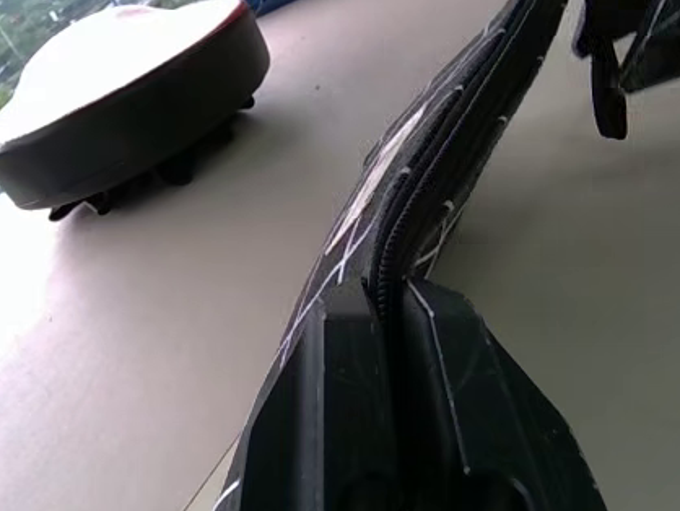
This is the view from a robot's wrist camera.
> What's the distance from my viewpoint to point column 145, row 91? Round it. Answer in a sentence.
It's roughly 13 inches from the lens.
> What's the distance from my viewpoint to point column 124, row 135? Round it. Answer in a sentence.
It's roughly 13 inches from the lens.
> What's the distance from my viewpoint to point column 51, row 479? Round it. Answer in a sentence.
It's roughly 9 inches from the lens.
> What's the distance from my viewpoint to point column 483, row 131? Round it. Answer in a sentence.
It's roughly 5 inches from the lens.
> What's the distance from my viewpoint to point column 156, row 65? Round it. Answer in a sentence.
It's roughly 13 inches from the lens.
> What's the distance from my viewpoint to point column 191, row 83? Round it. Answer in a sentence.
It's roughly 14 inches from the lens.
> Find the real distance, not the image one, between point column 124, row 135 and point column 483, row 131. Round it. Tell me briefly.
~10 inches
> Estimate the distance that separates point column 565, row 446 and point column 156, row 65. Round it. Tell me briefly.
13 inches
